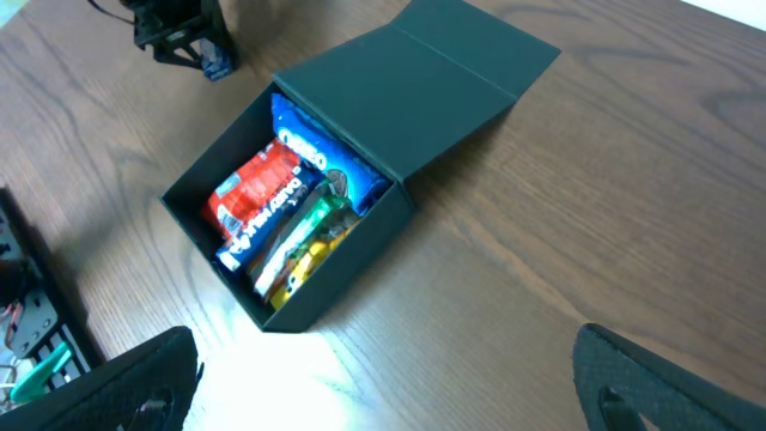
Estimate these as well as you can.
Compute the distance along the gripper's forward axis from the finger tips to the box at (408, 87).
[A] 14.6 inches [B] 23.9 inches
A
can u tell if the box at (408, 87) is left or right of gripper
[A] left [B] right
B
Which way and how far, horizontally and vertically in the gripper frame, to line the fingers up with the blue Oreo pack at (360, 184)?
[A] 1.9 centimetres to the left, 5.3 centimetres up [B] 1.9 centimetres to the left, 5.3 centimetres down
B
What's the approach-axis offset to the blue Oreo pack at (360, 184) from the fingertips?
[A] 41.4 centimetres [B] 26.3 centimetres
B
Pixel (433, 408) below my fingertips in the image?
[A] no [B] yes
B
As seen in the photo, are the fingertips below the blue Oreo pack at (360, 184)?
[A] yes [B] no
A
